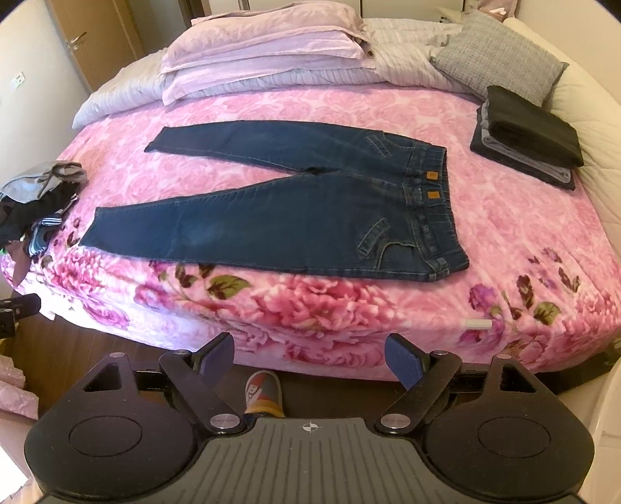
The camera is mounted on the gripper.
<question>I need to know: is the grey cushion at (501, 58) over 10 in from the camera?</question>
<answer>yes</answer>
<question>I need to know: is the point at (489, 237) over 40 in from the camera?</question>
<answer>no</answer>
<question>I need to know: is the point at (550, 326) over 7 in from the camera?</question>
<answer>yes</answer>
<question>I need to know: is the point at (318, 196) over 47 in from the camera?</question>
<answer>no</answer>
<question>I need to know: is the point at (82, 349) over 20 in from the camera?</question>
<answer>yes</answer>
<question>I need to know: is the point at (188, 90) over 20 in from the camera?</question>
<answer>yes</answer>
